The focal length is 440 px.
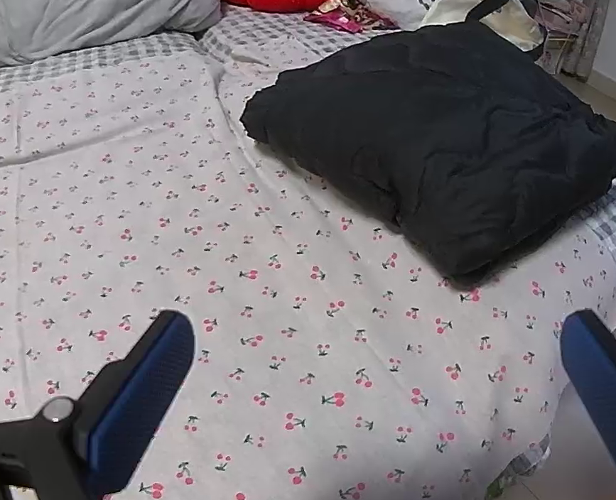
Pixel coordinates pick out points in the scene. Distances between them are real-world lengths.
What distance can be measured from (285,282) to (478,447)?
0.659 ft

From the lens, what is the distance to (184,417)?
0.28 m

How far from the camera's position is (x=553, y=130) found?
1.152ft

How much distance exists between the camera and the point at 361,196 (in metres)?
0.37

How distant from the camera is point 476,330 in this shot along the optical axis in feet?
1.11

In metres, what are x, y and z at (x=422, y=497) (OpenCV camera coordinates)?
(0.072, 0.174, 0.265)

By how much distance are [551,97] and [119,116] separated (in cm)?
54.8

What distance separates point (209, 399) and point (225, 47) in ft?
2.19

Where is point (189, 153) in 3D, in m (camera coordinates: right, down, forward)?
(-0.141, -0.109, 0.496)

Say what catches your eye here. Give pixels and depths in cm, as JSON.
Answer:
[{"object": "cherry-print sheet", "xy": [109, 243], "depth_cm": 39.3}, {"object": "black padded jacket", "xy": [443, 143], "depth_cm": 33.0}]

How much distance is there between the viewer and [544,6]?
1.81 meters

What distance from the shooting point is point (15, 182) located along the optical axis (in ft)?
1.47

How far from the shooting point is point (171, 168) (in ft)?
1.55

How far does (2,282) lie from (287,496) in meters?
0.32

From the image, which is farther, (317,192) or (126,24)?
(126,24)

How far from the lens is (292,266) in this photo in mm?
377

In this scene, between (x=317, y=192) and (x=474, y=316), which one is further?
(x=317, y=192)

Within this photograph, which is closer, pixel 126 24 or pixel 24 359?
pixel 24 359
